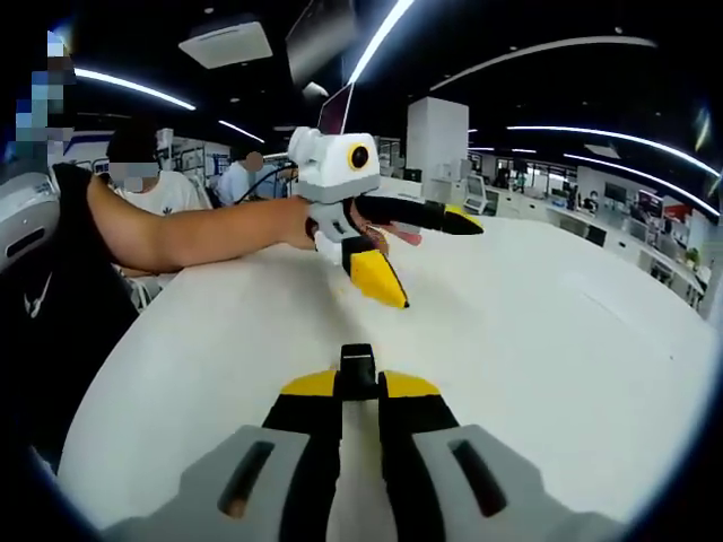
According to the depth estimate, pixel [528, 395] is 127 mm from the camera.
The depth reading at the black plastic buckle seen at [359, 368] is 125 mm.
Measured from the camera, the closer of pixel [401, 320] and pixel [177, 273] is pixel [401, 320].
